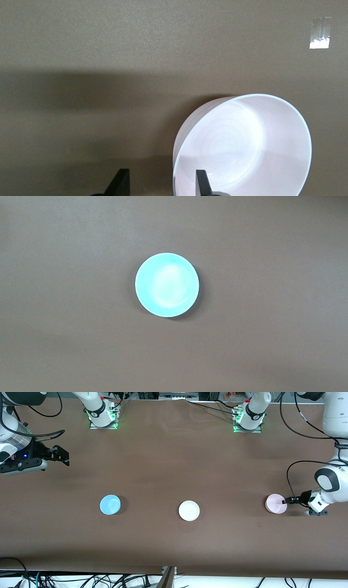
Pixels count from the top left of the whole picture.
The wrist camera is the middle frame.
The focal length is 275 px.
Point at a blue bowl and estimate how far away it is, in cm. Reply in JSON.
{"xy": [168, 285], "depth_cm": 55.5}
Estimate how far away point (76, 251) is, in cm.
55.0
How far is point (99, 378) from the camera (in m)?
0.580
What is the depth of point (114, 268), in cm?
55.5
